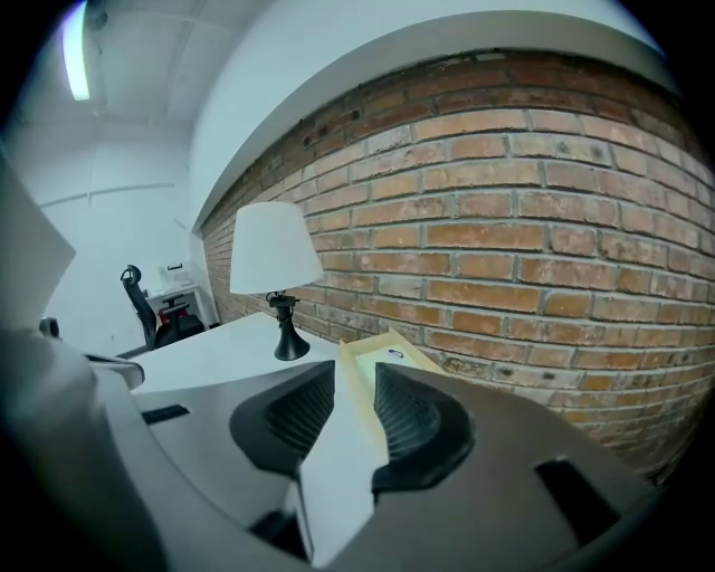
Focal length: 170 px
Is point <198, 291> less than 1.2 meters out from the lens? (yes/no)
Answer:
no
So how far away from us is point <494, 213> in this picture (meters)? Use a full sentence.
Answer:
Along the camera's viewing axis, point <494, 213> is 0.247 meters out.
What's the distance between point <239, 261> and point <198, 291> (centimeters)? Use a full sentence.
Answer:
The distance from point <239, 261> to point <198, 291> is 240.9 centimeters.
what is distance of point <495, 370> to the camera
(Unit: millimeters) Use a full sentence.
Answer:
Measured from the camera, point <495, 370> is 293 millimeters away.
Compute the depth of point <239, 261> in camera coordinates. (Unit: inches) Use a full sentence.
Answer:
Point <239, 261> appears at a camera distance of 11.2 inches.
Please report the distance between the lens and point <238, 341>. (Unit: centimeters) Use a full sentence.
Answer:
Measured from the camera, point <238, 341> is 46.5 centimeters away.
